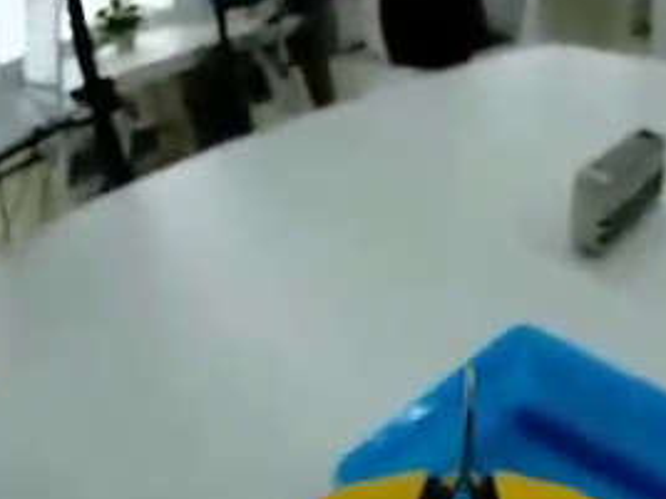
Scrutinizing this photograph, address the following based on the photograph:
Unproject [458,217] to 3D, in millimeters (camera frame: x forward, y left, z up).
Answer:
(453, -110, 28)

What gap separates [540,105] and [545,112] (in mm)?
30

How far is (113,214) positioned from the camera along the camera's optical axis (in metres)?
0.607

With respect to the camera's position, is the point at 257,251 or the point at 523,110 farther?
the point at 523,110

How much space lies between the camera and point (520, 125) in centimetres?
61.7

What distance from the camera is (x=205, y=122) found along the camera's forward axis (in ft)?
8.807

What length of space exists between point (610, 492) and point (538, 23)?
3.320 m

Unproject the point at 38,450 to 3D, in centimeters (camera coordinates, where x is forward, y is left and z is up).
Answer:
(30.2, 20.9, -13.6)

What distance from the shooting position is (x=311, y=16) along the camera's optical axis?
2300mm

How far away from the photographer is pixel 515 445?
24.4 cm

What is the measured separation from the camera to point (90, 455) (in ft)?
0.968

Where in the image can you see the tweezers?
(468,408)

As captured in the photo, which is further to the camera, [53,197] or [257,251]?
[53,197]

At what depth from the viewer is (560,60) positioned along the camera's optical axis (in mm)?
866

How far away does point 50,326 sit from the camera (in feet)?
1.397

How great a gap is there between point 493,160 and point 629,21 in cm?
302.9

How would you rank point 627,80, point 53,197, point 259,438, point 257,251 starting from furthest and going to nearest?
1. point 53,197
2. point 627,80
3. point 257,251
4. point 259,438

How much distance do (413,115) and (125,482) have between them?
588 millimetres
